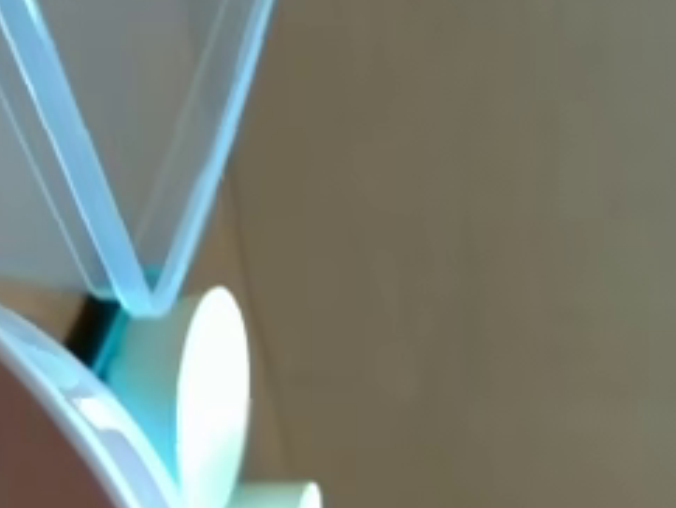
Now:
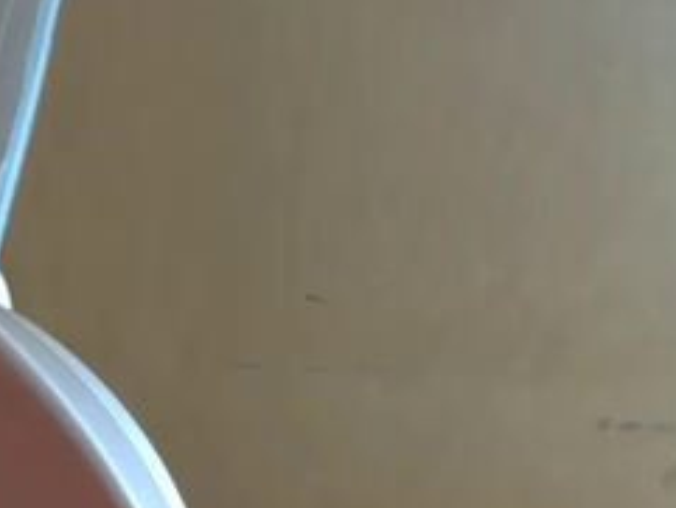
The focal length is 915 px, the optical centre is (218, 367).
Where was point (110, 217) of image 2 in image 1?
[353, 238]
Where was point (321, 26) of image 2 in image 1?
[569, 23]
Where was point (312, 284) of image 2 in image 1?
[571, 303]
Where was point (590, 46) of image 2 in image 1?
out of view
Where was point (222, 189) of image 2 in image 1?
[468, 204]
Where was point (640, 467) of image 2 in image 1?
out of view
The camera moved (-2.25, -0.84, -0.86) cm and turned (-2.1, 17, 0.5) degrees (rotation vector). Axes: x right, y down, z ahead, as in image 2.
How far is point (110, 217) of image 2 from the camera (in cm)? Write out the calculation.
In image 1: (353, 238)
Lens distortion: small
Corrected for the turn = (353, 238) rotated by (2.1, -17, -0.5) degrees = (78, 203)
Shift in x = 78 - 110 = -32 px
Pixels from centre = 78 - 218 = -140 px
Depth = (focal length · move right - pixels from centre · move ahead) / shift = (915 · (-2.25) - (-140) · (-0.86)) / (-32) = (-2058.75 - 120.4) / (-32) = -2179.15 / (-32) = 68.1 cm
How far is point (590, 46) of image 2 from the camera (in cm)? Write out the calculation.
In image 1: out of view, so can't triangulate
Depth ≈ 53.7 cm
